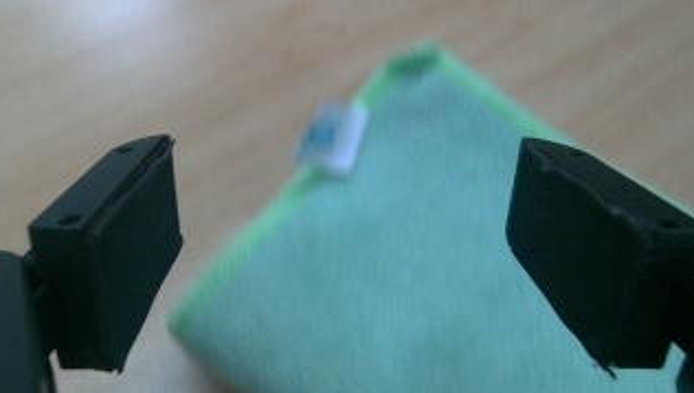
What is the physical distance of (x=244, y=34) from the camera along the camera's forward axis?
19.8cm

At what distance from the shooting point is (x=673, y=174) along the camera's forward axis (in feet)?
0.616

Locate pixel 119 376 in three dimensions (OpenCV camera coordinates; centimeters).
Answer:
(-6.3, 5.0, 13.0)

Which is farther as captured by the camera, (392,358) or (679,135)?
(679,135)

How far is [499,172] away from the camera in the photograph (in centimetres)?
17.8

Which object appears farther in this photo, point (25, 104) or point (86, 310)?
point (25, 104)

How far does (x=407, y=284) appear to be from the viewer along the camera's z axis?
15.2 cm

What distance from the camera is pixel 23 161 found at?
157mm

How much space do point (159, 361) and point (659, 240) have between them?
12.2 cm

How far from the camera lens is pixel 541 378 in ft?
0.472

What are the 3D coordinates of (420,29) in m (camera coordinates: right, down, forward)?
(0.032, -0.075, 0.212)

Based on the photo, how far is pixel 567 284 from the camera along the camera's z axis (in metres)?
0.089

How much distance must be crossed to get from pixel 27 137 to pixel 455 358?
16.2cm

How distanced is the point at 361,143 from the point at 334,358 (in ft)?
0.253

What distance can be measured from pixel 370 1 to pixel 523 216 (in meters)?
0.151

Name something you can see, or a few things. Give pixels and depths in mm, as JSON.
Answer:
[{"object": "green cloth", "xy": [420, 295], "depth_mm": 151}, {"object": "white tag", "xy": [334, 137], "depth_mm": 177}]

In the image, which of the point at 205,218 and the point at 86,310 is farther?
the point at 205,218

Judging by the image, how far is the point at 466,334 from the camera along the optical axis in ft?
0.482
